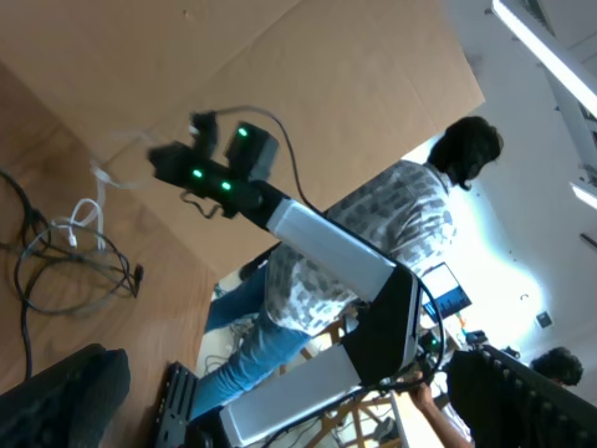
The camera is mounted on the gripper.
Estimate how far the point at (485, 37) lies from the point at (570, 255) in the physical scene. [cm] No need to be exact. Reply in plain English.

The segment joining the point at (570, 255) and the point at (485, 37) has a length of 222 cm.

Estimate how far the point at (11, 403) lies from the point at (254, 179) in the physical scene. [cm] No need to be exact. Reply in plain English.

The segment joining the point at (254, 179) and the point at (11, 403) has a length of 54 cm.

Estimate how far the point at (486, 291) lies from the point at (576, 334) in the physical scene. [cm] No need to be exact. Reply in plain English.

The segment joining the point at (576, 334) and the point at (486, 291) has a length of 116 cm.

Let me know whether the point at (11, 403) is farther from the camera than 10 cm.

No

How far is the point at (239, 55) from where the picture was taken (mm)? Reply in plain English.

Measured from the camera, the point at (239, 55) is 821 mm away.

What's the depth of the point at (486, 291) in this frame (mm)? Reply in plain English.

Measured from the camera, the point at (486, 291) is 4073 mm away.

